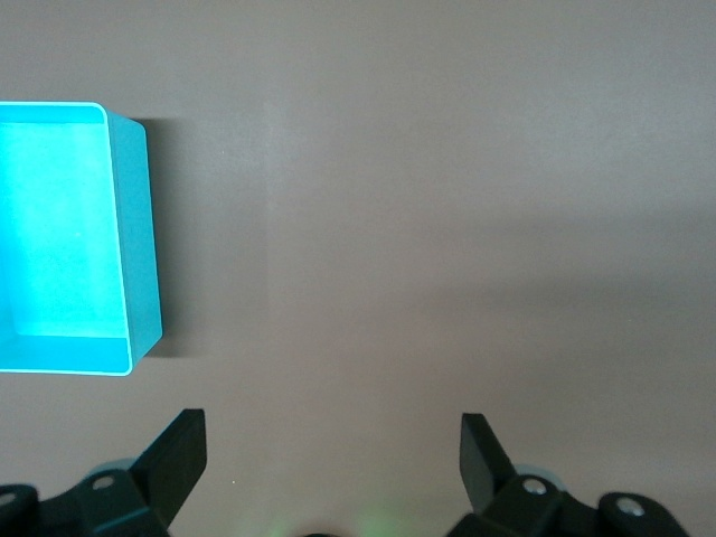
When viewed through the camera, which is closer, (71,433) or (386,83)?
(386,83)

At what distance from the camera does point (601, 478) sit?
653 millimetres

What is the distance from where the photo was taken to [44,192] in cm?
59.1

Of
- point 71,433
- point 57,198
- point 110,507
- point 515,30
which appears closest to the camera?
point 110,507

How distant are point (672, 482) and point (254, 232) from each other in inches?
28.48

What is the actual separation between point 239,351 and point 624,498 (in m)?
0.58

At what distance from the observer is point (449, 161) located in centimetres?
56.5

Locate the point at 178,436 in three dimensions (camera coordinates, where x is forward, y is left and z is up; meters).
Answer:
(0.130, 0.055, -0.049)

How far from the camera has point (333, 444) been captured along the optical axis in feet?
2.15

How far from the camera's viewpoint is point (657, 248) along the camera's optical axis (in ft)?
1.90

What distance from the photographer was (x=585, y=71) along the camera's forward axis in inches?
21.13

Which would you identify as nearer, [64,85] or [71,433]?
[64,85]

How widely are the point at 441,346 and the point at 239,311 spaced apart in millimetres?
291

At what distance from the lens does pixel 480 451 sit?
0.407 ft

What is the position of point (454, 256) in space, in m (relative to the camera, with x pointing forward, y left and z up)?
(0.590, -0.127, 0.023)

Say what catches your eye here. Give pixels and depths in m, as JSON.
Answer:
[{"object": "teal bin", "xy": [140, 257], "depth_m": 0.558}]

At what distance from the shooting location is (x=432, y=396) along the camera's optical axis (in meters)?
0.63

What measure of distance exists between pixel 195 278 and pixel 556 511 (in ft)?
1.92
